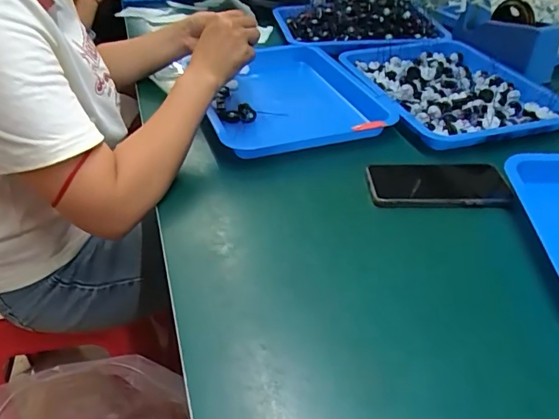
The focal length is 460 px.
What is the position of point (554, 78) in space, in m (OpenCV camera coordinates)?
(0.496, -0.236, 0.863)

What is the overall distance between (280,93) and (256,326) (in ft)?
1.59

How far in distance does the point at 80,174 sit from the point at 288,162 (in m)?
0.27

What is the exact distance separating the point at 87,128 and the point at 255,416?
322 mm

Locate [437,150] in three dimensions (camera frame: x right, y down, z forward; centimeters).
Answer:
(22.0, -8.2, 66.1)

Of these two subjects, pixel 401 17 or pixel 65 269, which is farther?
pixel 401 17

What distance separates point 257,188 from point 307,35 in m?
0.50

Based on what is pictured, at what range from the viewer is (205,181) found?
0.60m

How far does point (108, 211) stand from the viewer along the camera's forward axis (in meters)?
0.49

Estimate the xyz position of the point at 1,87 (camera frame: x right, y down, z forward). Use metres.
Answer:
(-0.250, -0.110, 0.408)

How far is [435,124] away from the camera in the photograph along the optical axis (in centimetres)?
67.7

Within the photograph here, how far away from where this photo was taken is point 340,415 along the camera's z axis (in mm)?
357

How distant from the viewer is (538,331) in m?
0.42

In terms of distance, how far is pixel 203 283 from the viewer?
1.506ft

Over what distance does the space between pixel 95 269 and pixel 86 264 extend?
0.050 feet

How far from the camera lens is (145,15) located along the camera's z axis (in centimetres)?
101.8

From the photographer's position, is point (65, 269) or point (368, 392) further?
point (65, 269)

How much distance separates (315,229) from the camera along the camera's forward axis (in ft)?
1.71

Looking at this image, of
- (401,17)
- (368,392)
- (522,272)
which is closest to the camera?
(368,392)

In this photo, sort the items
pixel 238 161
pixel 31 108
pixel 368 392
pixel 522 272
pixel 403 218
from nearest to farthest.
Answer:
pixel 368 392 < pixel 31 108 < pixel 522 272 < pixel 403 218 < pixel 238 161

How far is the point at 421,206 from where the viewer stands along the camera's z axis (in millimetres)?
555

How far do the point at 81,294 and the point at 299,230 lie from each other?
0.34 metres

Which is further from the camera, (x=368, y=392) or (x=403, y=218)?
(x=403, y=218)
